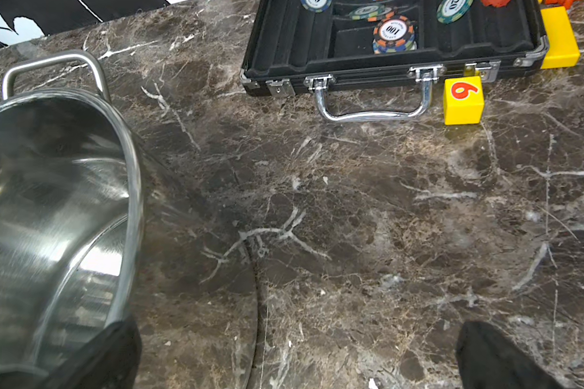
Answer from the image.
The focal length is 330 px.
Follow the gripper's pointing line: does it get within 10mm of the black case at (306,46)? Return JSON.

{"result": false}

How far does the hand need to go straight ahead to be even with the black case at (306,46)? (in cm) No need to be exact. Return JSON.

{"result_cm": 32}

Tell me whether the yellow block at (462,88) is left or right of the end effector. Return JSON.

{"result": "right"}

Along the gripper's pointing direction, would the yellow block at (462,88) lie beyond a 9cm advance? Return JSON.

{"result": true}

